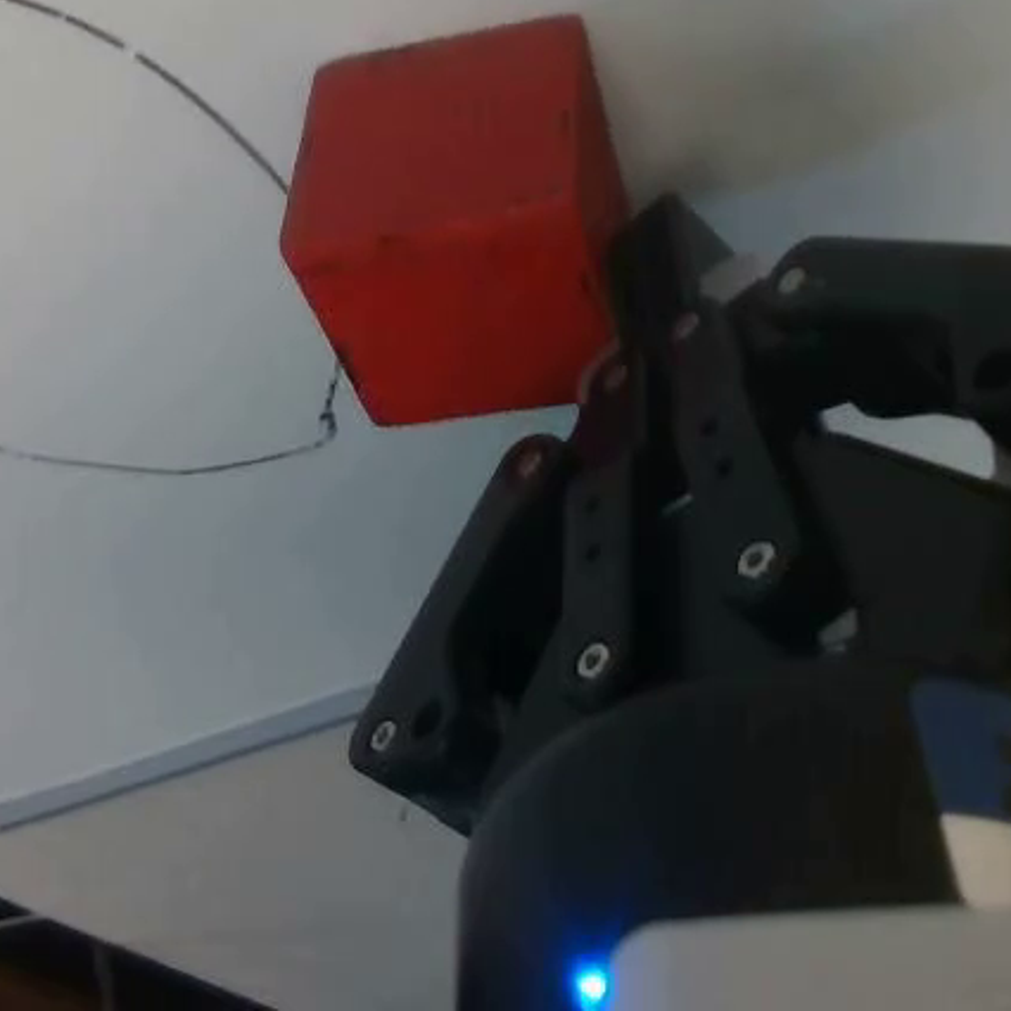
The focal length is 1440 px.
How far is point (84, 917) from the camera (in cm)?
67.4
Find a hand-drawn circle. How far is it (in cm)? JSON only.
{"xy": [160, 72], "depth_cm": 26.5}
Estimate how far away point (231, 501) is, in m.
0.38
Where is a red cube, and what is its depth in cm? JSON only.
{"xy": [454, 214], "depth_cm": 21.5}
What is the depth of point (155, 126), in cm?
27.6
